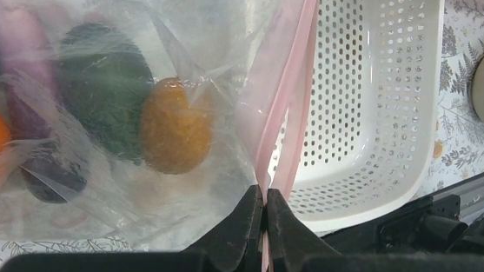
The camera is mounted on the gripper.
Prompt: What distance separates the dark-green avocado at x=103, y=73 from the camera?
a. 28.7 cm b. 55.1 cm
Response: a. 28.7 cm

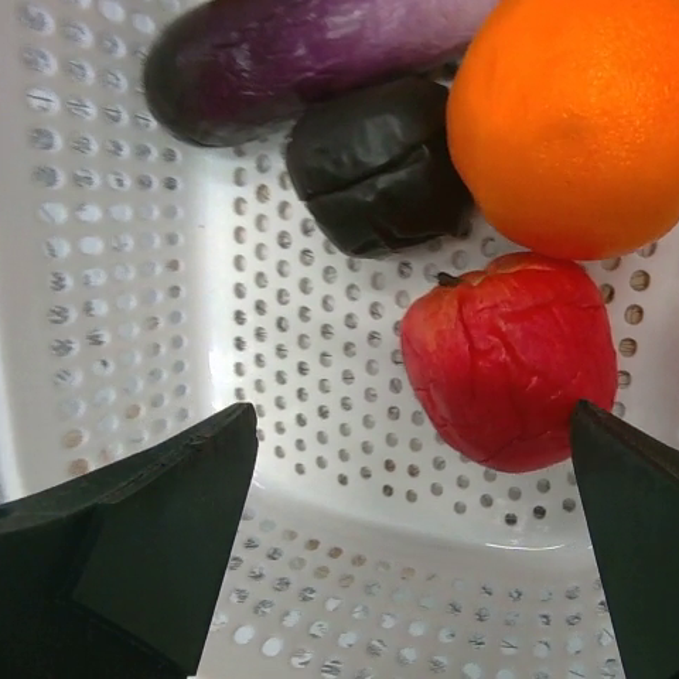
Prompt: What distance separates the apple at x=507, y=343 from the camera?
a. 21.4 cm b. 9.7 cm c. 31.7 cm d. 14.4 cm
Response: d. 14.4 cm

